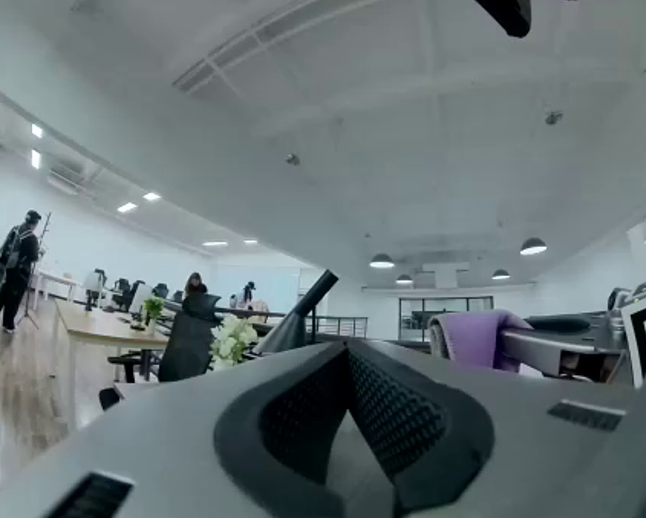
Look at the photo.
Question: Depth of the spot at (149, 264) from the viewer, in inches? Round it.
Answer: 243

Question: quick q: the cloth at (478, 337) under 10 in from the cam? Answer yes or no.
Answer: Yes.

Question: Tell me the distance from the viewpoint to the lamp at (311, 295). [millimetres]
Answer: 649

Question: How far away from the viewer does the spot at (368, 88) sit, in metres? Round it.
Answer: 2.22

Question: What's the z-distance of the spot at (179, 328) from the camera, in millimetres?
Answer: 1510

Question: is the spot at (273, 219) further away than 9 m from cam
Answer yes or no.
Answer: No.

